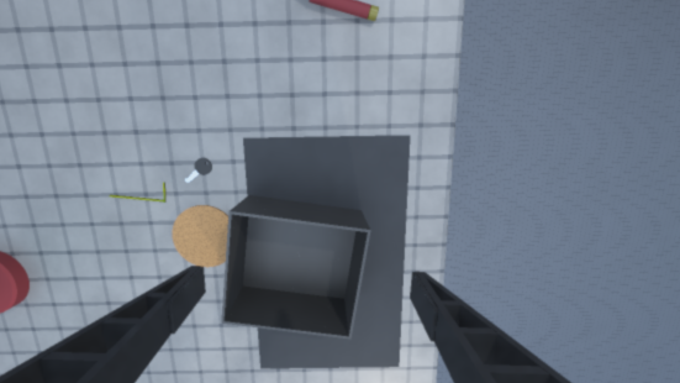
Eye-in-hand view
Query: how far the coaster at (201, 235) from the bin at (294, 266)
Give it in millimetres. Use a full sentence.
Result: A string stretched from the coaster at (201, 235) to the bin at (294, 266) would measure 133 millimeters.
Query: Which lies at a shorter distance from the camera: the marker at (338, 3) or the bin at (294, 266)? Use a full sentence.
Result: Checking the marker at (338, 3) against the bin at (294, 266), the one with less depth is the marker.
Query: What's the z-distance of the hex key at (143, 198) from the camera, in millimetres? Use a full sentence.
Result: The picture puts the hex key at (143, 198) at a depth of 378 millimeters.
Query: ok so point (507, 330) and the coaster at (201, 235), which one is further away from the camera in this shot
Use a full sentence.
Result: Seen from the camera, of point (507, 330) and the coaster at (201, 235) the further one is point (507, 330).
